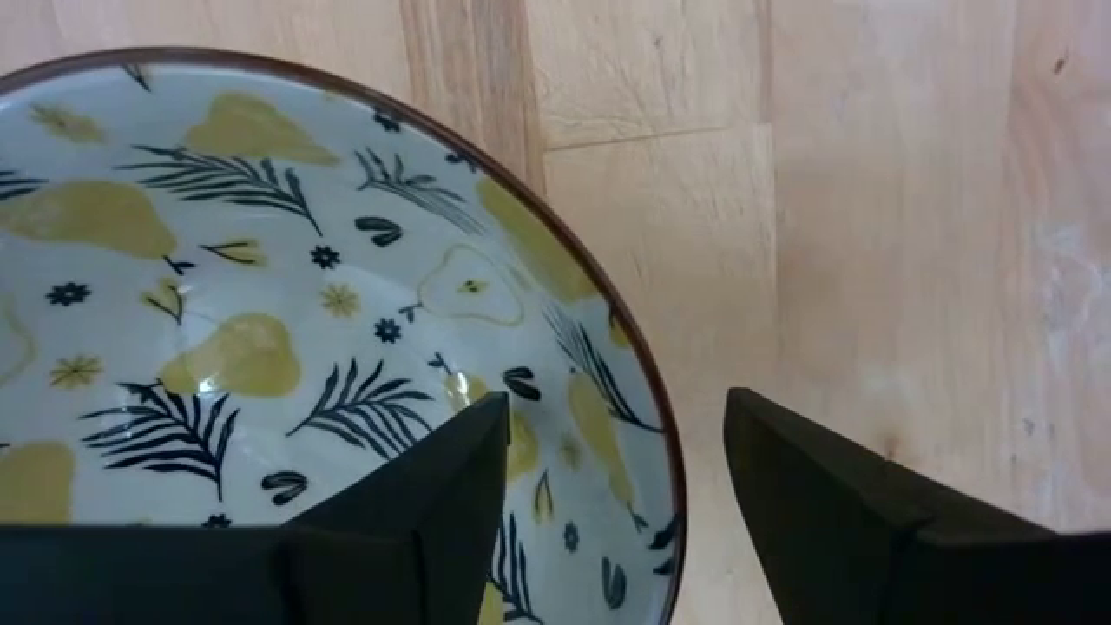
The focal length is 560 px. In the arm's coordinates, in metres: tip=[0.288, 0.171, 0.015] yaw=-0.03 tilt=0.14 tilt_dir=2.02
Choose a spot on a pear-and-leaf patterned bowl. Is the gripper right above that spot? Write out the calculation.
Pear-and-leaf patterned bowl: at (261, 297)
Where the gripper would land: (610, 387)
Error right in the image ≈ -0.073 m
Error up in the image ≈ 0.020 m
Image right, in the arm's axes = (cos(yaw), sin(yaw)) = (cos(-0.03), sin(-0.03)) = (1.000, -0.030)
Image up, in the arm's axes = (-sin(yaw), cos(yaw)) = (0.030, 1.000)
Move = error right × image right + error up × image up = -0.073 × (1.000, -0.030) + 0.020 × (0.030, 1.000) = (-0.072, 0.022) m
Goal = tip + move = (0.288, 0.171) + (-0.072, 0.022) = (0.216, 0.193) m
Distance to move = √((-0.072)² + 0.022²) = 0.075 m
Lined up (within 0.02 m)? 0.075 ≥ 0.02, so no
